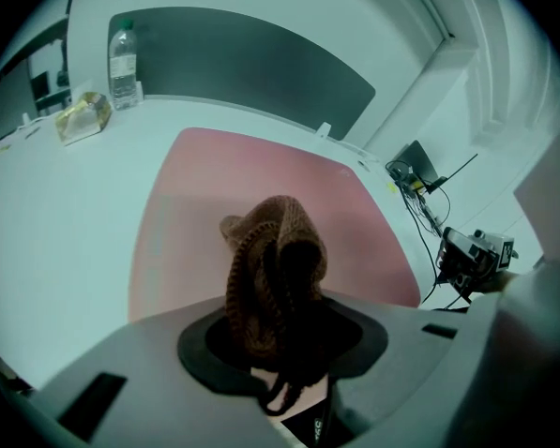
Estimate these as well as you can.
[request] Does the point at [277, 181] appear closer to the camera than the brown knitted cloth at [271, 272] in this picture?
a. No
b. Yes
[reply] a
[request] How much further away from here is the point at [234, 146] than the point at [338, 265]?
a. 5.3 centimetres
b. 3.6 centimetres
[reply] a
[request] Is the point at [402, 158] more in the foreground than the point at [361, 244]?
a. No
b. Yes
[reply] a
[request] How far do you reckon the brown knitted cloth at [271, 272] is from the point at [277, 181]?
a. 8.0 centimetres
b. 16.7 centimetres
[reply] b
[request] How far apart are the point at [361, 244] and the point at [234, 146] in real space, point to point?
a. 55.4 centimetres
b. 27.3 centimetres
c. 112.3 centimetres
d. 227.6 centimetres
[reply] b
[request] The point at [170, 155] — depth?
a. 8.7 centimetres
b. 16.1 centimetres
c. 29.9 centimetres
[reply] b
